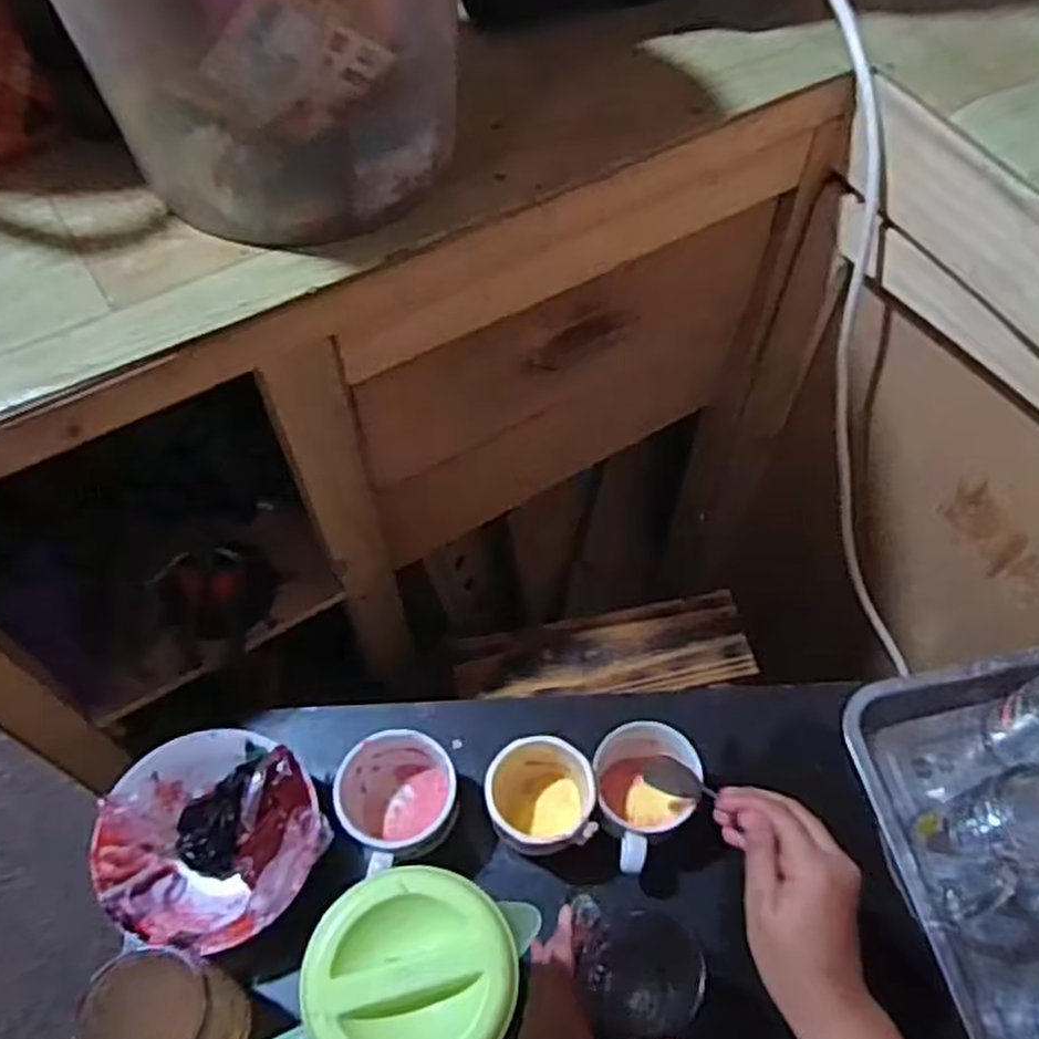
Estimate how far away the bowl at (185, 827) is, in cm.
62.9
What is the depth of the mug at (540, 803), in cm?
65.2
